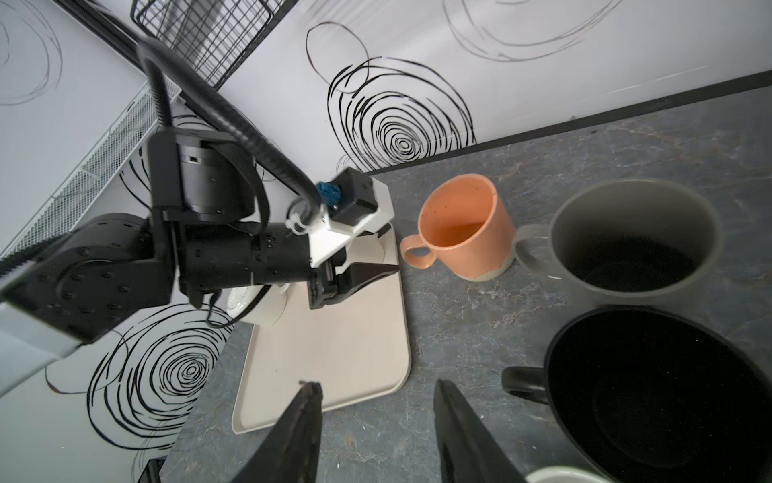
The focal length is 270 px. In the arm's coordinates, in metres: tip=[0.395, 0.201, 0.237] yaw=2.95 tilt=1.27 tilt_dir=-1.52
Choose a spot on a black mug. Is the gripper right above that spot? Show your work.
Black mug: pixel (651, 397)
Going straight down, the gripper lands at: (534, 452)
Gap right in the image ≈ 0.093 m
Gap up in the image ≈ 0.024 m
Image right, in the arm's axes = (cos(yaw), sin(yaw)) = (cos(2.95), sin(2.95)) = (-0.982, 0.190)
Image up, in the arm's axes = (-sin(yaw), cos(yaw)) = (-0.190, -0.982)
Move = gap right × image right + gap up × image up = 0.093 × (-0.982, 0.190) + 0.024 × (-0.190, -0.982) = (-0.096, -0.006) m
Goal = tip + move = (0.395, 0.201) + (-0.096, -0.006) = (0.299, 0.195) m
Length of the move = √((-0.096)² + (-0.006)²) = 0.096 m
Lined up (within 0.02 m)? 0.096 ≥ 0.02, so no
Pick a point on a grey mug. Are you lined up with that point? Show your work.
Grey mug: pixel (635, 234)
Going straight down, the gripper lands at: (534, 452)
Gap right in the image ≈ 0.130 m
Gap up in the image ≈ 0.112 m
Image right, in the arm's axes = (cos(yaw), sin(yaw)) = (cos(2.95), sin(2.95)) = (-0.982, 0.190)
Image up, in the arm's axes = (-sin(yaw), cos(yaw)) = (-0.190, -0.982)
Move = gap right × image right + gap up × image up = 0.130 × (-0.982, 0.190) + 0.112 × (-0.190, -0.982) = (-0.149, -0.085) m
Goal = tip + move = (0.395, 0.201) + (-0.149, -0.085) = (0.246, 0.116) m
Length of the move = √((-0.149)² + (-0.085)²) = 0.172 m
Lined up (within 0.02 m)? 0.172 ≥ 0.02, so no
